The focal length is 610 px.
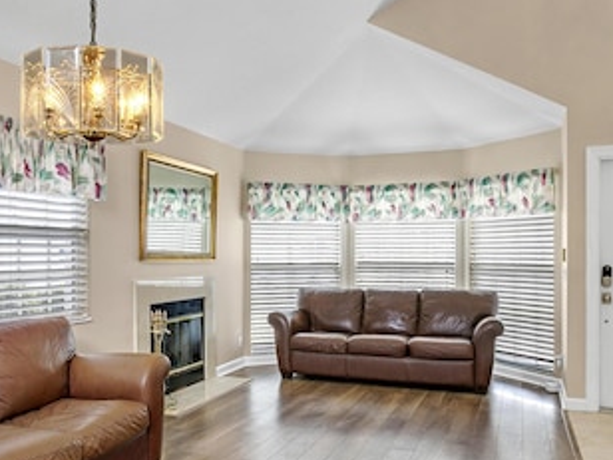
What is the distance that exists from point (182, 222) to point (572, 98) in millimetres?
3426

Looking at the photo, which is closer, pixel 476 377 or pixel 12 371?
pixel 12 371

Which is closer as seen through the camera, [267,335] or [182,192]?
[182,192]

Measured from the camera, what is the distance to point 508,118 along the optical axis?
626 cm

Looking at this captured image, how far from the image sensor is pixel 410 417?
4.80 meters

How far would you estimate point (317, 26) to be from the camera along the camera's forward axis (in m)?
5.22

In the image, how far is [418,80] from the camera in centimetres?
623

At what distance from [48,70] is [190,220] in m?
3.55

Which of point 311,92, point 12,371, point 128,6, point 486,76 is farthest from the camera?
point 311,92

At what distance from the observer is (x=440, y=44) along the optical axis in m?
5.43

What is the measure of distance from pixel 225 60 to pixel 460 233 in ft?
11.1

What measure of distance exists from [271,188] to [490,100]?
7.94ft

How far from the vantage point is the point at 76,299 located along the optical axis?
428 centimetres

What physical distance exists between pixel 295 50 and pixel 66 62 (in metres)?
3.43

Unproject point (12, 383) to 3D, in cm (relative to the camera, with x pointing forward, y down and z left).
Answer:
(311, 82, 158)

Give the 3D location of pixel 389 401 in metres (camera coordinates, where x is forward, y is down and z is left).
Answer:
(5.32, 1.49, -0.70)

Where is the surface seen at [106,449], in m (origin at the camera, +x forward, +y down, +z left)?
(2.89, 1.08, 0.99)

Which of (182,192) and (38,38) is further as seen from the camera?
(182,192)

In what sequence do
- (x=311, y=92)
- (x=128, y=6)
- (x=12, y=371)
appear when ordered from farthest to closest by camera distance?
(x=311, y=92), (x=128, y=6), (x=12, y=371)

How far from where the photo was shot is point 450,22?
540cm

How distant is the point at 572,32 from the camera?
5.15m

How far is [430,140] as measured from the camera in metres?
6.94

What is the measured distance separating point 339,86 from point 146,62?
417 centimetres
